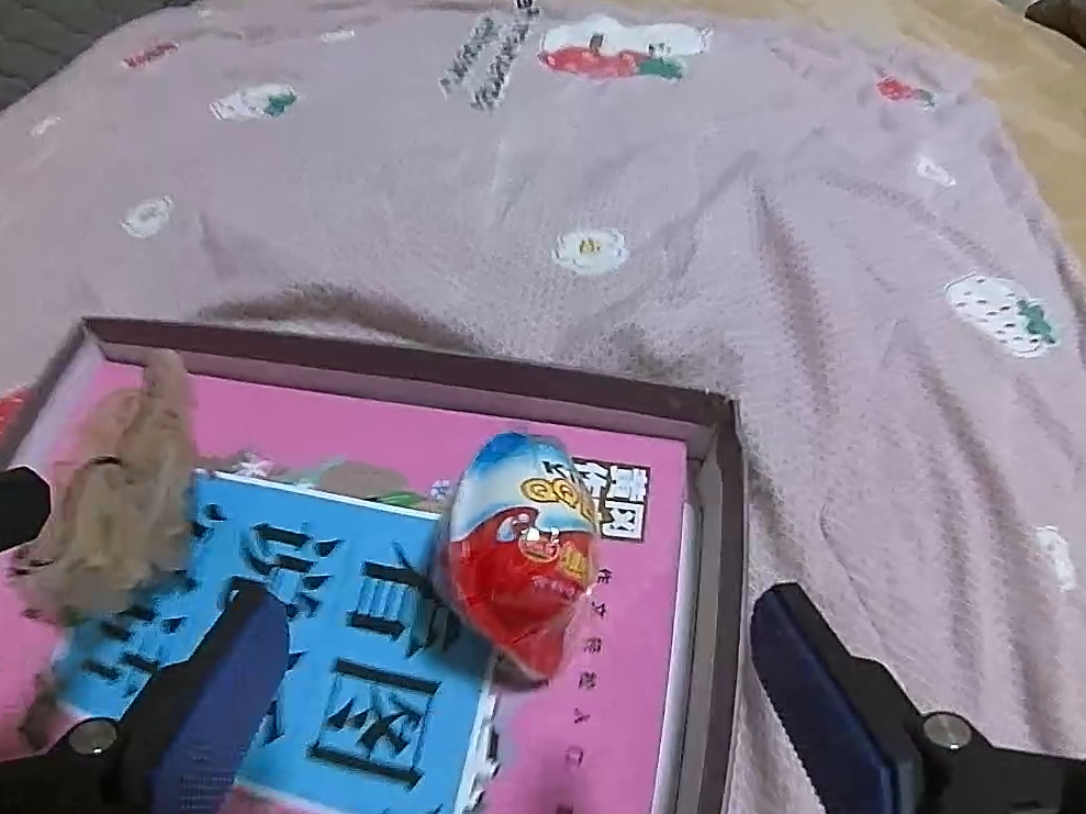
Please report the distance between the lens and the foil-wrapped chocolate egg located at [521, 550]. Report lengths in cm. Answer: 18.6 cm
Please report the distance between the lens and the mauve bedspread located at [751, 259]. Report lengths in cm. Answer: 32.0 cm
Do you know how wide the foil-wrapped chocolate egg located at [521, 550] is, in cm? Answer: 4.6 cm
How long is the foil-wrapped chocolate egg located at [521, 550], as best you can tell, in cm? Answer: 6.5 cm
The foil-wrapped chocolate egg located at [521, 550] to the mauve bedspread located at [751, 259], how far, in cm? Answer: 21.1 cm
